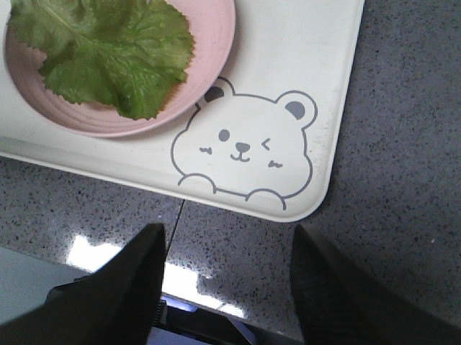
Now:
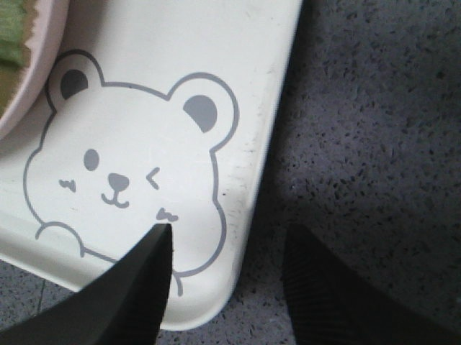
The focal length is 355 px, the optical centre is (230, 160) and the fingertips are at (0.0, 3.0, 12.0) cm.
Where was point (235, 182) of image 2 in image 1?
[317, 144]
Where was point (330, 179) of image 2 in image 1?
[367, 142]
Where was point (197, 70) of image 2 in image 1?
[292, 89]
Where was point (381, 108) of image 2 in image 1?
[388, 109]
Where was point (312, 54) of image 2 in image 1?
[353, 85]
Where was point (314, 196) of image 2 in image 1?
[359, 151]
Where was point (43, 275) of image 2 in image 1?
[184, 197]
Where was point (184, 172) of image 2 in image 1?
[286, 140]
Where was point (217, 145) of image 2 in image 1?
[305, 126]
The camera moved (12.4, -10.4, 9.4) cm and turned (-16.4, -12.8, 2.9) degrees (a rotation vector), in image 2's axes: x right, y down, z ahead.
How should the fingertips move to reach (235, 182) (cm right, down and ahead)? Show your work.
Match in image 1: (317, 144)
Lens distortion: small
With the camera's turn undone = (317, 144) rotated by (16.4, 12.8, -2.9) degrees = (413, 24)
Disparity in x = 413 − 235 = 178 px
Pixels from centre = 413 − 230 = 183 px
Depth = (focal length × move right − pixels from centre × move ahead) ÷ disparity = (355 × 12.4 − 183 × 9.4) ÷ 178 = (4402 − 1720.2) ÷ 178 = 2681.8 ÷ 178 = 15.1 cm
Right of the camera = (x − centre x) × depth ÷ focal length = (235 − 230) × 15.1 ÷ 355 = 0.2 cm
Down from the camera = (y − centre y) × depth ÷ focal length = (182 − 160) × 15.1 ÷ 355 = 0.9 cm
Offset = (right, down, depth) − fingertips = (0.2, 0.9, 15.1) − (0.0, 3.0, 12.0) = (0.2, -2.1, 3.1) cm
Between the fingers? no
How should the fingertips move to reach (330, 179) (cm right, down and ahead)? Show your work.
Match in image 1: (367, 142)
Lens distortion: small
With the camera's turn undone = (367, 142) rotated by (16.4, 12.8, -2.9) degrees = (478, 15)
Disparity in y = 15 − 179 = -164 px
Pixels from centre = 15 − 160 = -145 px
Depth = (focal length × move down − pixels from centre × move ahead) ÷ disparity = (355 × (-10.4) − (-145) × 9.4) ÷ (-164) = (-3692 − (-1363)) ÷ (-164) = -2329 ÷ (-164) = 14.2 cm
Right of the camera = (x − centre x) × depth ÷ focal length = (330 − 230) × 14.2 ÷ 355 = 4.0 cm
Down from the camera = (y − centre y) × depth ÷ focal length = (179 − 160) × 14.2 ÷ 355 = 0.8 cm
Offset = (right, down, depth) − fingertips = (4.0, 0.8, 14.2) − (0.0, 3.0, 12.0) = (4.0, -2.2, 2.2) cm
Between the fingers? no
